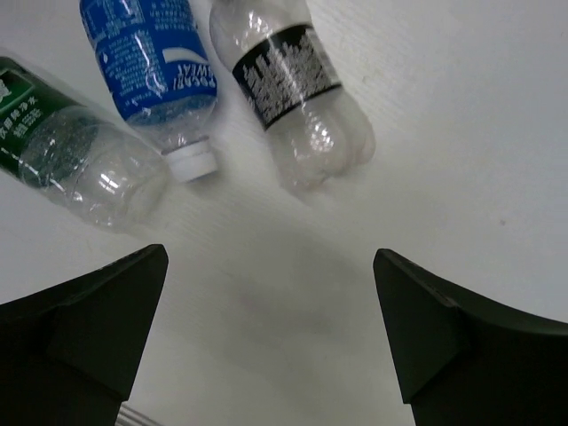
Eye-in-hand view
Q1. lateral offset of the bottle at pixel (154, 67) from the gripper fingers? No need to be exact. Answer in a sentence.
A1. The lateral offset of the bottle at pixel (154, 67) from the gripper fingertips is 7 cm to the left.

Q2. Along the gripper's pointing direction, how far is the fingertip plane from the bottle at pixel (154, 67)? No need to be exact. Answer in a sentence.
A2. Moving straight along its axis, the tool tip reaches the level of the bottle at pixel (154, 67) after 10 cm.

